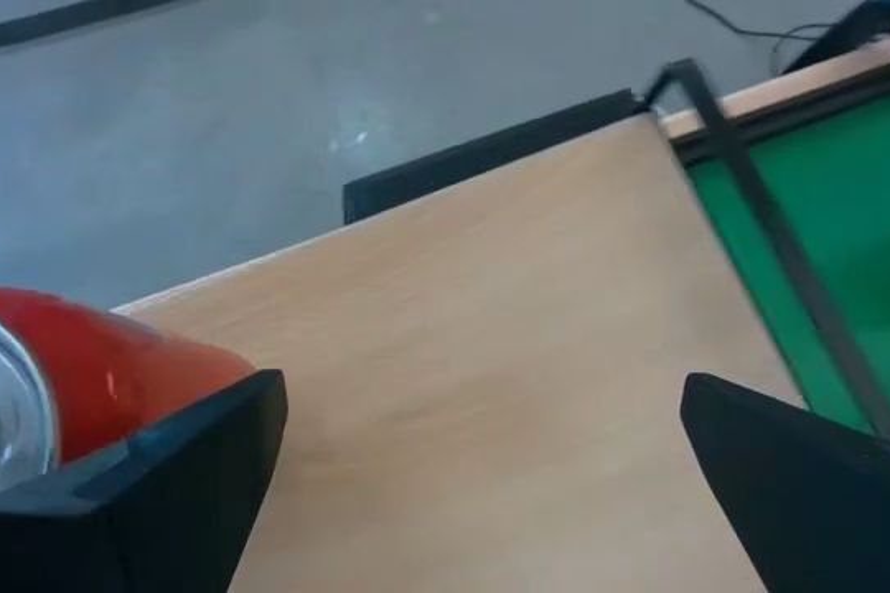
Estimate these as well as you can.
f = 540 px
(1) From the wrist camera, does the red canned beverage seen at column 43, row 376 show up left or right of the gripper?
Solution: left
